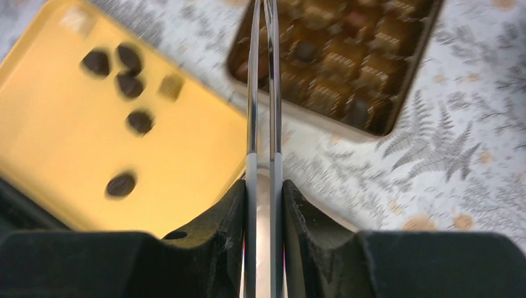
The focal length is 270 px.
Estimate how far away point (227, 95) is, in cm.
32.2
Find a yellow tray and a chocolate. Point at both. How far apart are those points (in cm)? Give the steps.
Yellow tray: pixel (70, 144), depth ≈ 32.2 cm
Chocolate: pixel (95, 61), depth ≈ 30.9 cm
Offset across the image ≈ 10.3 cm
Depth offset = 32.2 − 30.9 = 1.3 cm
Straight-line distance = √(offset across the image² + depth offset²) = √(10.3² + 1.3²) = 10.4 cm
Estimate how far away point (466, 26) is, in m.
0.318
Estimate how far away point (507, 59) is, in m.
0.316
